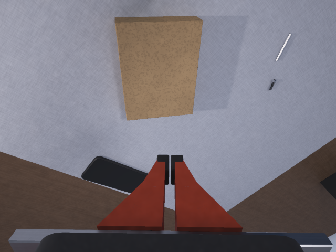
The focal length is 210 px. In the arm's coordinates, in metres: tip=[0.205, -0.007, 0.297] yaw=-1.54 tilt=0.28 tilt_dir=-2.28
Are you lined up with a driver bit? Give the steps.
Driver bit: at (283, 46)
Spot straight below the gripper: (141, 57)
Gap right in the image ≈ 0.251 m
Gap up in the image ≈ -0.011 m, ignoring height (the point only appears above the landing spot because of the viewpoint)
Image right, in the arm's axes = (cos(yaw), sin(yaw)) = (cos(-1.54), sin(-1.54)) = (0.031, -1.000)
Image up, in the arm's axes = (-sin(yaw), cos(yaw)) = (1.000, 0.031)
Move = gap right · image right + gap up · image up = 0.251 · (0.031, -1.000) + (-0.011) · (1.000, 0.031) = (-0.003, -0.251) m
Target = tip + move = (0.205, -0.007) + (-0.003, -0.251) = (0.202, -0.258) m
Distance to move = √((-0.003)² + (-0.251)²) = 0.251 m
Lined up (within 0.02 m)? 0.251 ≥ 0.02, so no
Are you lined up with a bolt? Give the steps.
Bolt: at (272, 84)
Spot straight below the gripper: (141, 57)
Gap right in the image ≈ 0.253 m
Gap up in the image ≈ -0.082 m
Image right, in the arm's axes = (cos(yaw), sin(yaw)) = (cos(-1.54), sin(-1.54)) = (0.031, -1.000)
Image up, in the arm's axes = (-sin(yaw), cos(yaw)) = (1.000, 0.031)
Move = gap right · image right + gap up · image up = 0.253 · (0.031, -1.000) + (-0.082) · (1.000, 0.031) = (-0.074, -0.256) m
Target = tip + move = (0.205, -0.007) + (-0.074, -0.256) = (0.131, -0.263) m
Distance to move = √((-0.074)² + (-0.256)²) = 0.266 m
Lined up (within 0.02 m)? 0.266 ≥ 0.02, so no
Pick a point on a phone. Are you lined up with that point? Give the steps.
Phone: at (113, 174)
Spot straight below the gripper: (141, 57)
Gap right in the image ≈ -0.081 m
Gap up in the image ≈ -0.268 m
Image right, in the arm's axes = (cos(yaw), sin(yaw)) = (cos(-1.54), sin(-1.54)) = (0.031, -1.000)
Image up, in the arm's axes = (-sin(yaw), cos(yaw)) = (1.000, 0.031)
Move = gap right · image right + gap up · image up = -0.081 · (0.031, -1.000) + (-0.268) · (1.000, 0.031) = (-0.271, 0.073) m
Target = tip + move = (0.205, -0.007) + (-0.271, 0.073) = (-0.066, 0.066) m
Distance to move = √((-0.271)² + 0.073²) = 0.281 m
Lined up (within 0.02 m)? 0.281 ≥ 0.02, so no
